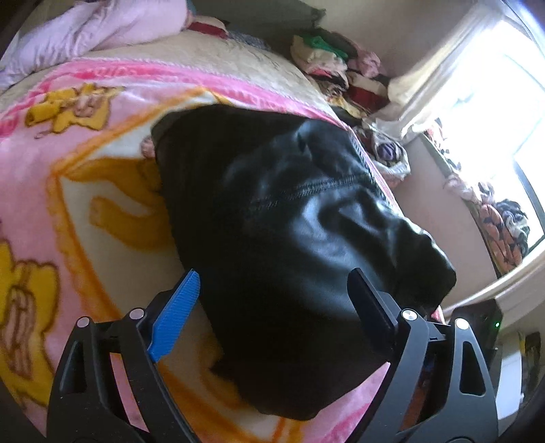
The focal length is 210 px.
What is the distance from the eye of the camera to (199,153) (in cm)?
16.5

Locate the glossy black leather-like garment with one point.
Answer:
(272, 211)

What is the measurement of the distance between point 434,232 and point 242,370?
1.78m

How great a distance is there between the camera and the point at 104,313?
0.404ft

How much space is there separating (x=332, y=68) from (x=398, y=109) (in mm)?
683

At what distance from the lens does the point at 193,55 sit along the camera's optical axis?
61.1 centimetres

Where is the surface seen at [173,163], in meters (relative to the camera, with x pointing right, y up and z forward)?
(-0.092, 0.050, 0.176)

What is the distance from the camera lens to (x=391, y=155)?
135.6 centimetres

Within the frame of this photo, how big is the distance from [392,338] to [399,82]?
2.05m

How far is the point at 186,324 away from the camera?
15.4 cm

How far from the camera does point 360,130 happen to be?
1.48m

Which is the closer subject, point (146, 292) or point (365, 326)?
point (365, 326)

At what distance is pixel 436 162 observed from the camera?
51.97 inches

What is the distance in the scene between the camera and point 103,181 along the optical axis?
0.615ft

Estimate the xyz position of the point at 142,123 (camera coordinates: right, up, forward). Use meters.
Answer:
(-0.211, 0.152, 0.268)

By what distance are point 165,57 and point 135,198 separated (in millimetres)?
636

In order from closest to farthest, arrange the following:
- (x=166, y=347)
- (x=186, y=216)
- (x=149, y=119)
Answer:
1. (x=166, y=347)
2. (x=186, y=216)
3. (x=149, y=119)

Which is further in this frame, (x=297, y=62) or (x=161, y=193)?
(x=297, y=62)

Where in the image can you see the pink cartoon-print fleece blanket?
(85, 112)
